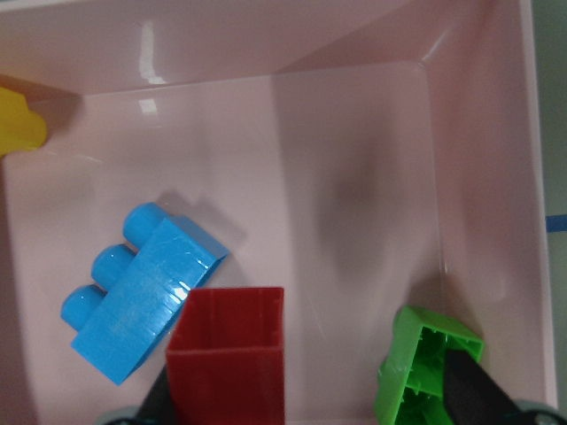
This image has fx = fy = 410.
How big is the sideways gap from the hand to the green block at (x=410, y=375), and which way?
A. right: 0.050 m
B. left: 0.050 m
A

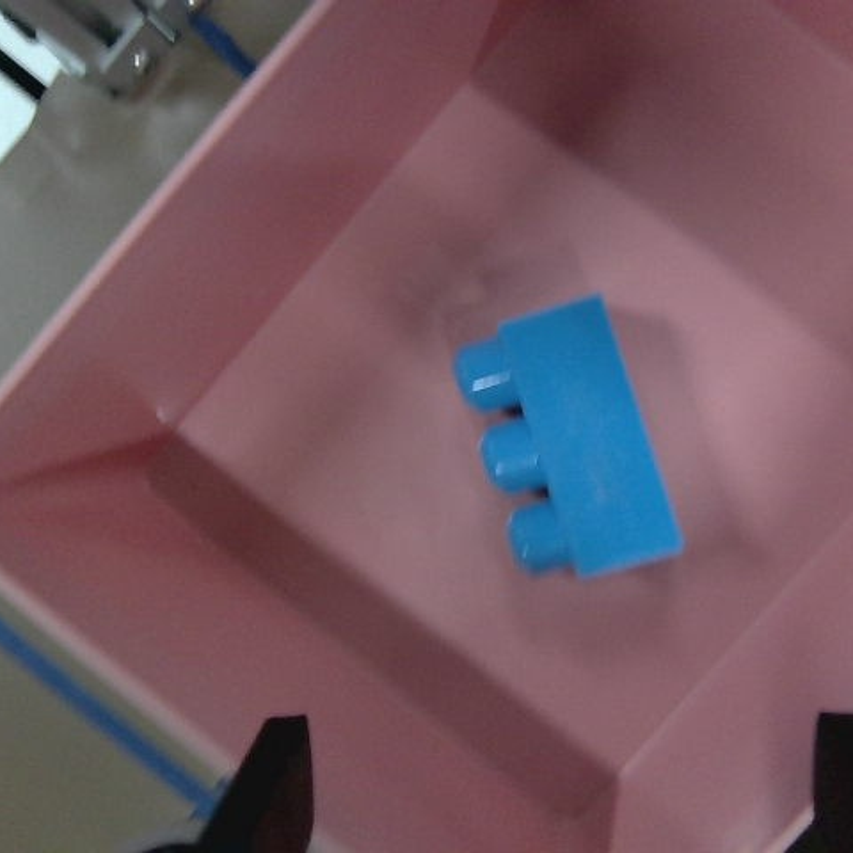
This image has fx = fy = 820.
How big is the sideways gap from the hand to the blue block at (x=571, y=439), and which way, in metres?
Right: 0.010 m

